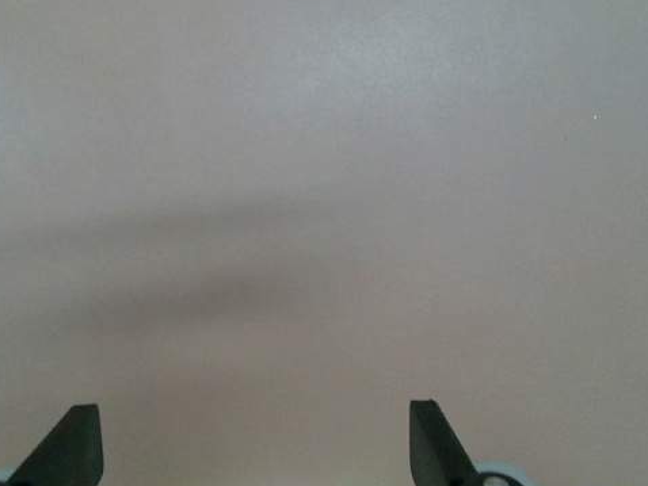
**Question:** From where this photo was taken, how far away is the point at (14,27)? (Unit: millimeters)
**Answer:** 572 mm

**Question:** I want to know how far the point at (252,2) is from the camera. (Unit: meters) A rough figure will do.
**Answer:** 0.58 m

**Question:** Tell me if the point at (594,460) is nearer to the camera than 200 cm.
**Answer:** yes

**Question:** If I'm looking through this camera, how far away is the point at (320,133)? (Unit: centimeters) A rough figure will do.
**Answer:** 62 cm

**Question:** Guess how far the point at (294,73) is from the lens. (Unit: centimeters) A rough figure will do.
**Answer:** 60 cm

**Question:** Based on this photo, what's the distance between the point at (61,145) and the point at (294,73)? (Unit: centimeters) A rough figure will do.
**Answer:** 29 cm

